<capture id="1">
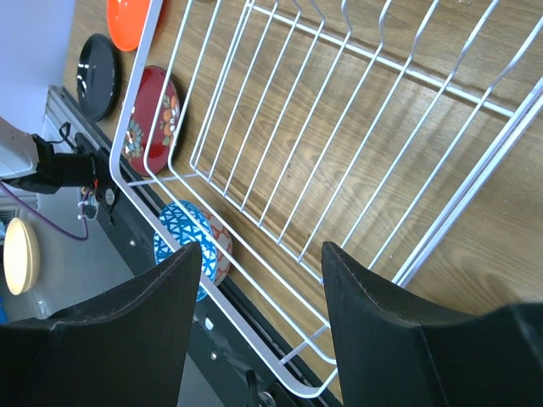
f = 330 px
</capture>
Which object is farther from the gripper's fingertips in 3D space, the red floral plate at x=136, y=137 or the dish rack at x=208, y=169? red floral plate
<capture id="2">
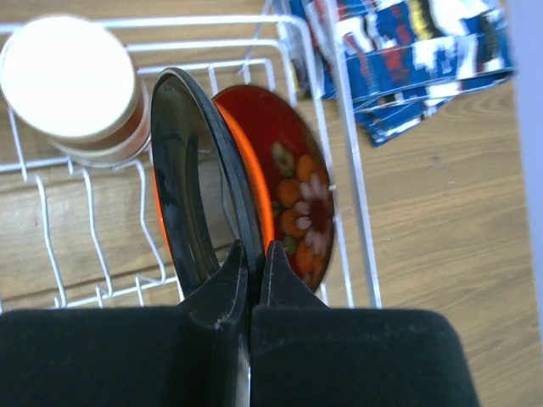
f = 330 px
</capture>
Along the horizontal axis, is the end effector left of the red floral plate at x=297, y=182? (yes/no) yes
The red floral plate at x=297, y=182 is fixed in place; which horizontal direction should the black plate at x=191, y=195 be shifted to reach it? right
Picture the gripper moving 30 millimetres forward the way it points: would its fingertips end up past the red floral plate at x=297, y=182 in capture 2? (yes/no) no
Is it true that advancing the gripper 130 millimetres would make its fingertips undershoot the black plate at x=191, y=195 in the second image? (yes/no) no
